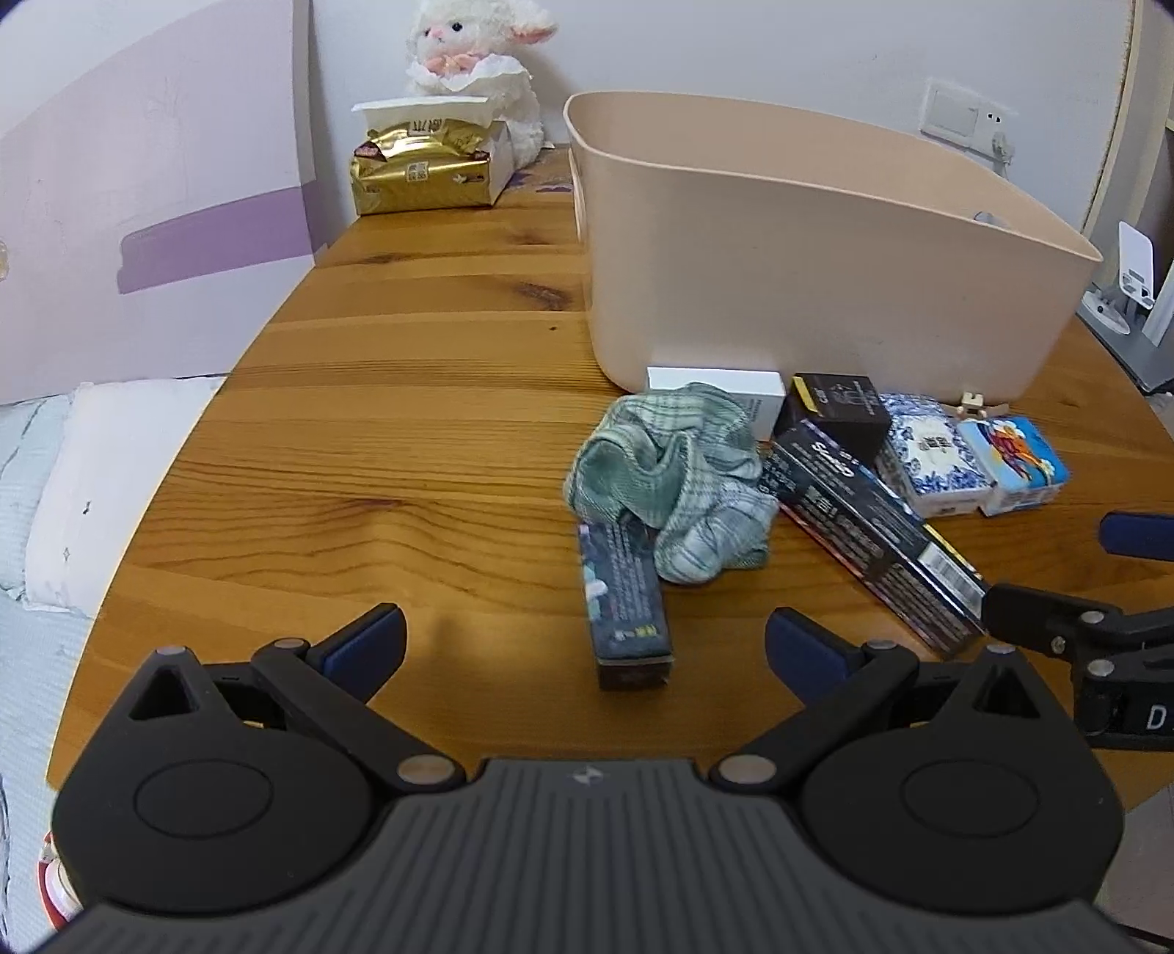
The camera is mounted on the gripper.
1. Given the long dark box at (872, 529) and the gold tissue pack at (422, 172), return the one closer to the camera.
The long dark box.
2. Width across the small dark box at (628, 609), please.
2.5 cm.
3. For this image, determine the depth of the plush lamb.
42.0 cm.
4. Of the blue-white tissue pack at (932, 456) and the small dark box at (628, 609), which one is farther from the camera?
The blue-white tissue pack.
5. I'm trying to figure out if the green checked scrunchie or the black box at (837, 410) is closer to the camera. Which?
The green checked scrunchie.
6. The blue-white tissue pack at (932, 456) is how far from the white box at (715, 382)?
10.7 cm.
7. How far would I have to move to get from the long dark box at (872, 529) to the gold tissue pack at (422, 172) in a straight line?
44.8 cm.
